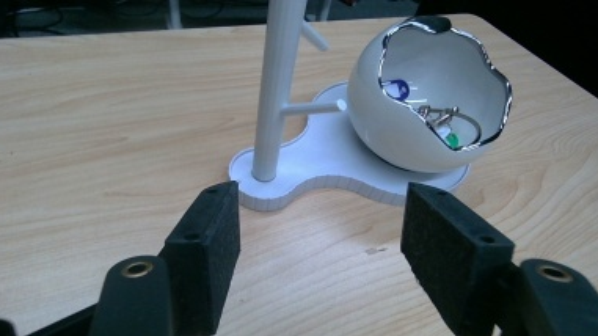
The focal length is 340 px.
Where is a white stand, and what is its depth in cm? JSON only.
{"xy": [324, 160], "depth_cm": 30.3}
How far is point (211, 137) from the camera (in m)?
0.317
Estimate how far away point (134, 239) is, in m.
0.241
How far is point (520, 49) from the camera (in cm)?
55.7
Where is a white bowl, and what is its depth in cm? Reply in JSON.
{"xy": [429, 91], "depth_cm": 34.0}
